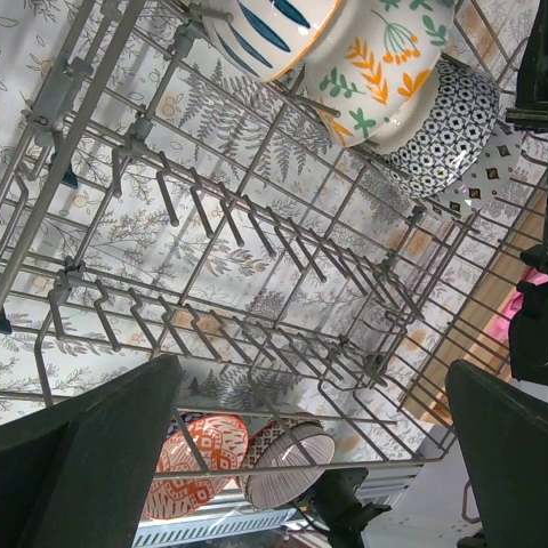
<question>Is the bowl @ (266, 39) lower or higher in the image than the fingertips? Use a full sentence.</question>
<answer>In the image, the bowl @ (266, 39) appears higher than the fingertips.</answer>
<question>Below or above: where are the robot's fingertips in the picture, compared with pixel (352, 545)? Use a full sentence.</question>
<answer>In the picture, the robot's fingertips are above pixel (352, 545).</answer>
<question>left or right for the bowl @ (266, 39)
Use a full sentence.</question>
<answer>From the hand's current position, the bowl @ (266, 39) is to the left.</answer>
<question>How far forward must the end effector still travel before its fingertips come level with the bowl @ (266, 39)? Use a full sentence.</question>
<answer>For the fingertips to be even with the bowl @ (266, 39), the arm must advance 6.0 inches.</answer>
